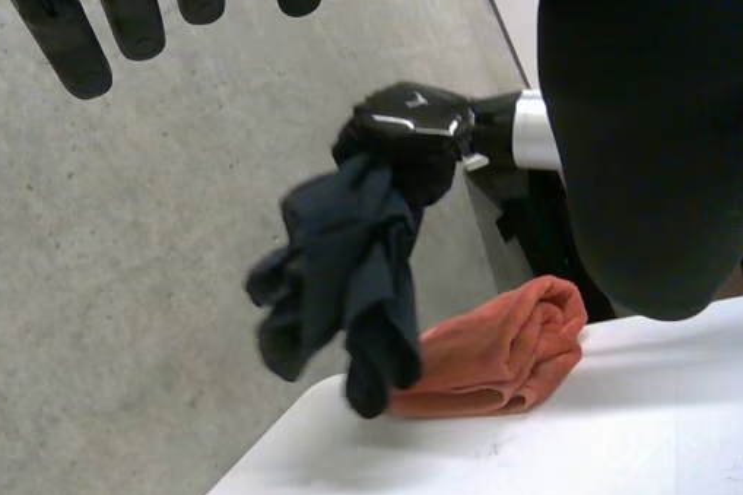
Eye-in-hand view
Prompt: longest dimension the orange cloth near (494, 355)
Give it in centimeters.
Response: 25.3 cm, roughly.

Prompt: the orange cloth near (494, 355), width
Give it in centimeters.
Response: roughly 11.5 cm

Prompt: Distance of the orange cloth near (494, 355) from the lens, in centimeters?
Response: Somewhere near 58.0 cm.

